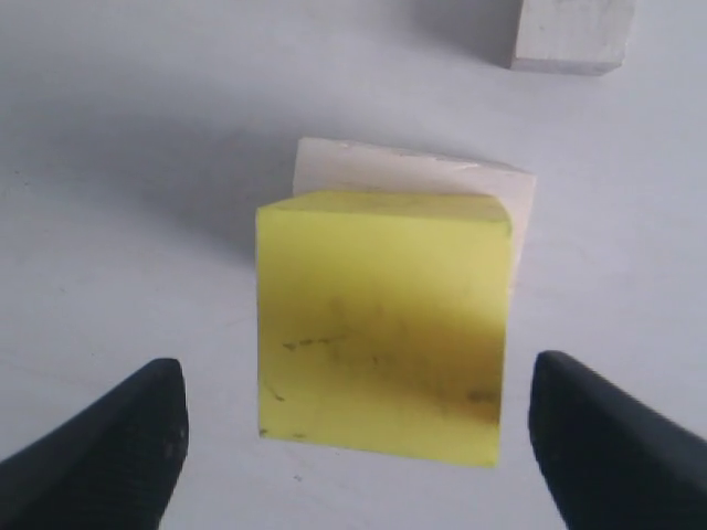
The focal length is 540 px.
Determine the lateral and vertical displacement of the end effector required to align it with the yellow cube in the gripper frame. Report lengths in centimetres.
0.6 to the right and 2.0 up
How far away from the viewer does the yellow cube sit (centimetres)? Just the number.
12.8
